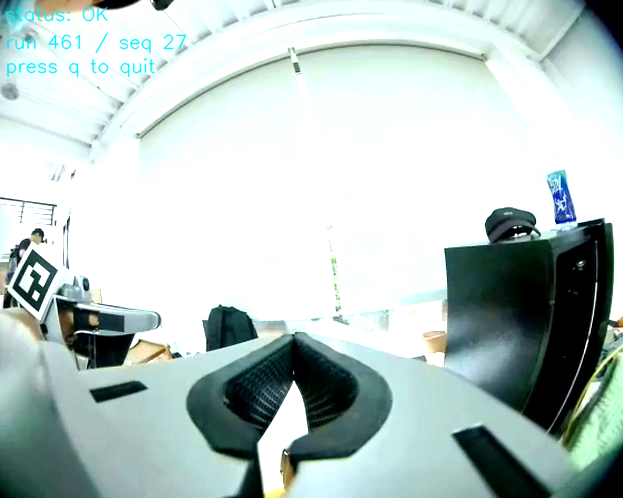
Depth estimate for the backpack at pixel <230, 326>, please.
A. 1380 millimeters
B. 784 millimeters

B. 784 millimeters

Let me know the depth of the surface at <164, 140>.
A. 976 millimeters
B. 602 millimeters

A. 976 millimeters

